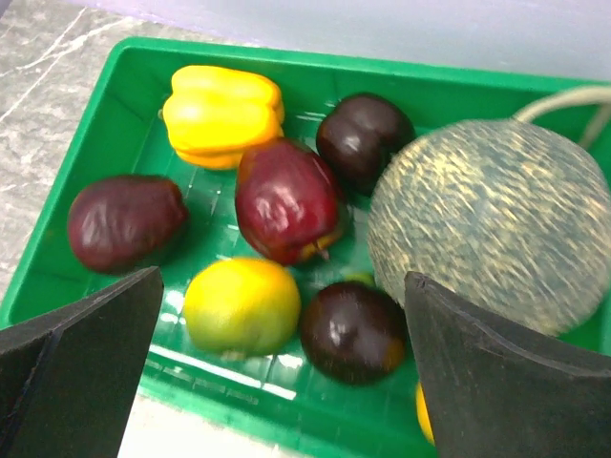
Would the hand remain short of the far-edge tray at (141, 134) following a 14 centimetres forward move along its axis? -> yes
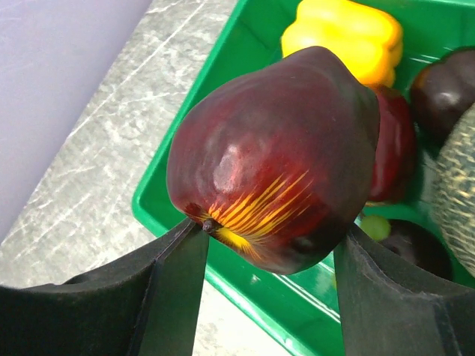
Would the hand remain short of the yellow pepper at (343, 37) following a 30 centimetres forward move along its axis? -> no
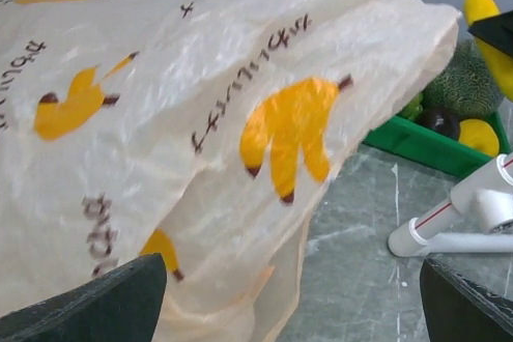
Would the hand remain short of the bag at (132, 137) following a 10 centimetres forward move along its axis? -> no
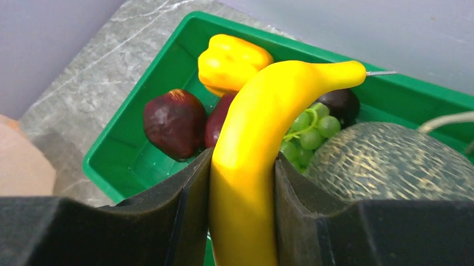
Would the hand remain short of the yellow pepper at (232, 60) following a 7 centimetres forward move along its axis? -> yes
